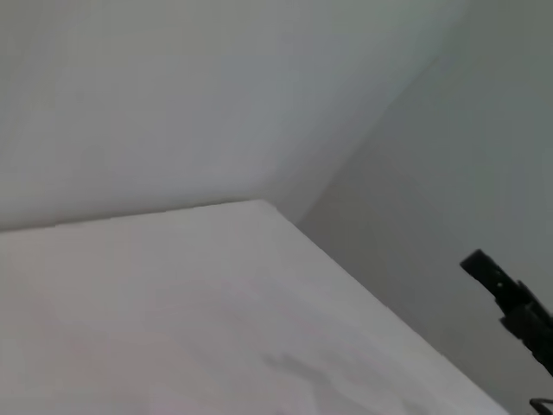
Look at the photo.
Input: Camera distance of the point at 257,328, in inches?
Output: Roughly 21.5in.
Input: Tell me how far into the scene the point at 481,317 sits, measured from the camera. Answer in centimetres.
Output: It's roughly 93.7cm from the lens.
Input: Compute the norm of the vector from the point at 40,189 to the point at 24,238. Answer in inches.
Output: About 1.8in, straight-line.
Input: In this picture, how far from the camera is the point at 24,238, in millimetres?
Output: About 457mm.
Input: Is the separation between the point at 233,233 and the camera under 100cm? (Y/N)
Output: Y.
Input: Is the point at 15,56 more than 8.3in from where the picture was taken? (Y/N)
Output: Y.
